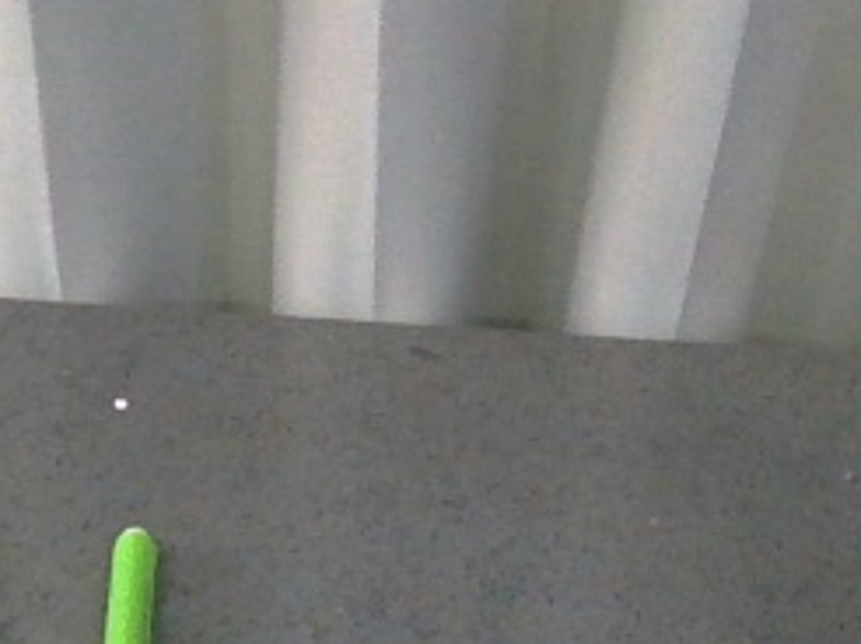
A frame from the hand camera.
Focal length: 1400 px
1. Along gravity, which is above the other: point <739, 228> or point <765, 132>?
Point <765, 132>.
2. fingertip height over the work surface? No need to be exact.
Approximately 276 mm.
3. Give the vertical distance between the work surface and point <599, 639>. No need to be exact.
Approximately 0 mm.
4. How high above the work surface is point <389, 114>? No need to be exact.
Approximately 116 mm.
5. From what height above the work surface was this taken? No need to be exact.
Approximately 346 mm.
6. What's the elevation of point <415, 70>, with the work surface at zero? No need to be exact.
Approximately 136 mm.
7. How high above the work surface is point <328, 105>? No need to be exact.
Approximately 116 mm.
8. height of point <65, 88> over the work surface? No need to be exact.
Approximately 120 mm.
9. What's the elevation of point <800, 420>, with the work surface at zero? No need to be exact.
Approximately 0 mm.
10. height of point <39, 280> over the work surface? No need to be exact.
Approximately 17 mm.
